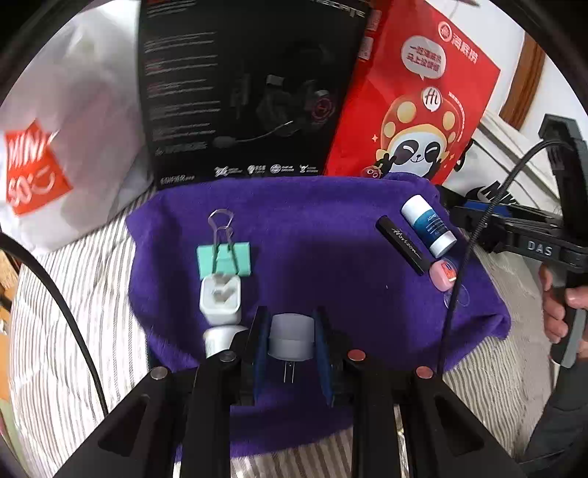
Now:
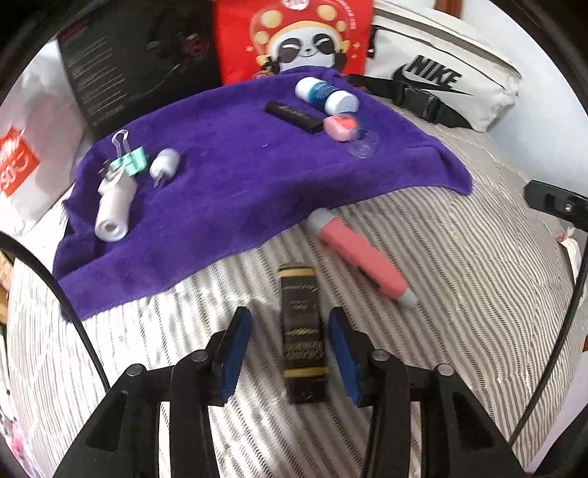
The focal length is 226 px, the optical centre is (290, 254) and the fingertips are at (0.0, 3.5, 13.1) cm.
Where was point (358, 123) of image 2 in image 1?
[456, 274]
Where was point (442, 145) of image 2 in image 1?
[507, 313]
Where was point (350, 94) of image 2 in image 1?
[455, 239]
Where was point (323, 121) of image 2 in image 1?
[431, 265]
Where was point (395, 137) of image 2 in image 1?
[476, 291]
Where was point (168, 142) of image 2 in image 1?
[266, 231]
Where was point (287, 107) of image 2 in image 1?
[400, 232]
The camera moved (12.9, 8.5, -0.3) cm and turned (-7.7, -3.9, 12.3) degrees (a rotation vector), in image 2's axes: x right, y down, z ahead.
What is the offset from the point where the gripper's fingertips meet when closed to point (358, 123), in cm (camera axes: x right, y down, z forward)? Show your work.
Same point in image 1: (456, 274)
Lens distortion: too large to triangulate
Depth by eye ≈ 18.5 cm
Right of the camera ≈ 6.6 cm
Down from the camera ≈ -12.7 cm
Offset = (right, down, depth) − fingertips = (6.6, -12.7, 18.5) − (0.0, 3.5, 13.1) = (6.6, -16.2, 5.4) cm
Would closing now pinch that exact spot? no
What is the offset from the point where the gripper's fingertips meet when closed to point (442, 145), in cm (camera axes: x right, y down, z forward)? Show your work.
Same point in image 1: (507, 313)
Lens distortion: too large to triangulate
Depth by eye ≈ 15.0 cm
Right of the camera ≈ 13.5 cm
Down from the camera ≈ -9.7 cm
Offset = (right, down, depth) − fingertips = (13.5, -9.7, 15.0) − (0.0, 3.5, 13.1) = (13.5, -13.2, 1.9) cm
Would closing now pinch that exact spot? no
